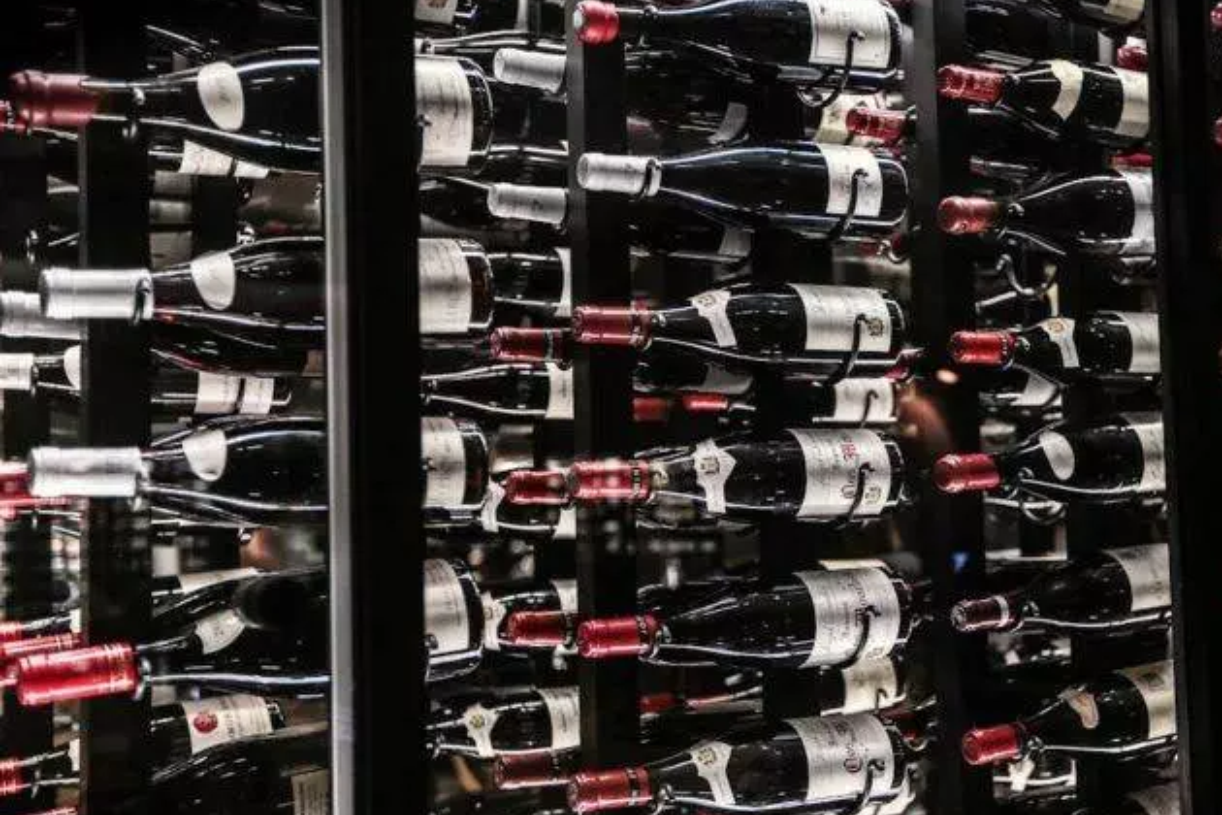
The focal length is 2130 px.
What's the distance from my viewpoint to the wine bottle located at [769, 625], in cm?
Looks like 168.6 centimeters.
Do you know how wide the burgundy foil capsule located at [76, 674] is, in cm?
Somewhere near 3.3 centimeters.
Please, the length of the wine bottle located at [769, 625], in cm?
26.6 centimeters end to end.
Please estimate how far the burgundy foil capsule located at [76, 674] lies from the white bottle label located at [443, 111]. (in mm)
About 475 millimeters.
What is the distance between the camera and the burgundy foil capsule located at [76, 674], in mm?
Close to 1370 millimeters.
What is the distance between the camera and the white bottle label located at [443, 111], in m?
Maybe 1.537 meters.
